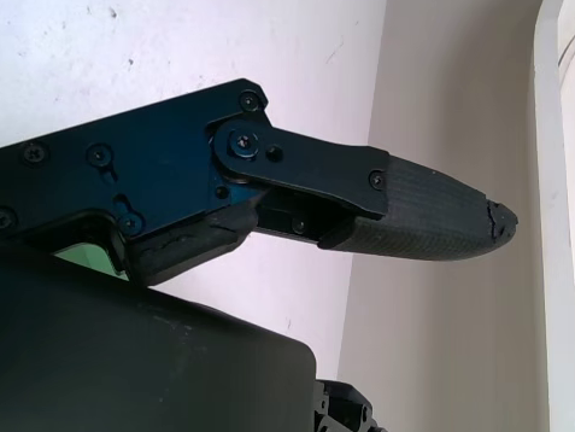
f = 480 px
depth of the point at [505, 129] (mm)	1011
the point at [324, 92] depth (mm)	603
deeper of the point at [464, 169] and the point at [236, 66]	point at [464, 169]
